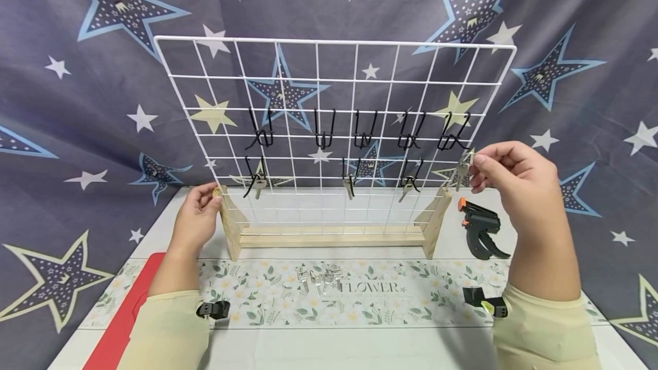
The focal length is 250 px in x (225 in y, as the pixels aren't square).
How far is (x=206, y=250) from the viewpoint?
0.613 m

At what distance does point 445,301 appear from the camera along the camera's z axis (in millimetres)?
507

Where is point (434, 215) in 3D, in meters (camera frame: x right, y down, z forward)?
(0.230, 0.074, 0.541)

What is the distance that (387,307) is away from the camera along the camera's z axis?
49.8 centimetres

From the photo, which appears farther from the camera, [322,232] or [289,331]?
[322,232]

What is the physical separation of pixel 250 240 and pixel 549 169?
1.880ft

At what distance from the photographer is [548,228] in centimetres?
26.9

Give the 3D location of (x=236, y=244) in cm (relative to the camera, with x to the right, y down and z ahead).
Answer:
(-21.2, 15.2, 58.6)

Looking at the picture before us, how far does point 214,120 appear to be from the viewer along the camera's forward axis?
647 mm

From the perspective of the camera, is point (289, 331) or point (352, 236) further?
point (352, 236)

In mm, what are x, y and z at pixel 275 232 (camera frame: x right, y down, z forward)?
(-129, 126, 610)

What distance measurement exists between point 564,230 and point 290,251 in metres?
0.498

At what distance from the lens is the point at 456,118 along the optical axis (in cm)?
62.0

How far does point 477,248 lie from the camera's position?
0.597m

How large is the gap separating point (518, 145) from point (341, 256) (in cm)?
43.2

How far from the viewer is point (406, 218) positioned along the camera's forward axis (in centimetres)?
57.0

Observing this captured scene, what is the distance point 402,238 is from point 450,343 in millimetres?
241

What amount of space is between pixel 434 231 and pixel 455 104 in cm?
34.7

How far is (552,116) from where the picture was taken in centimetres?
60.0

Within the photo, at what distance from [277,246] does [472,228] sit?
19.32 inches
